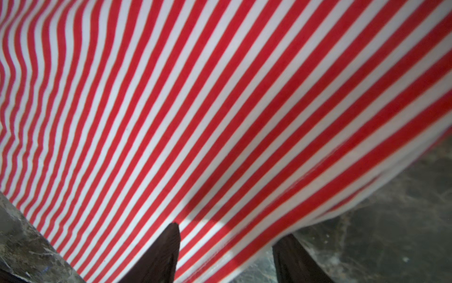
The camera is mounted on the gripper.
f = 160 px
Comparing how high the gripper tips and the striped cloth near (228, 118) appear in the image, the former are lower.
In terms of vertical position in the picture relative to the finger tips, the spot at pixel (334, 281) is further down.
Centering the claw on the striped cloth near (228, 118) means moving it 0.3cm to the right and 5.8cm up.
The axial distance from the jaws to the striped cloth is 2.3cm.
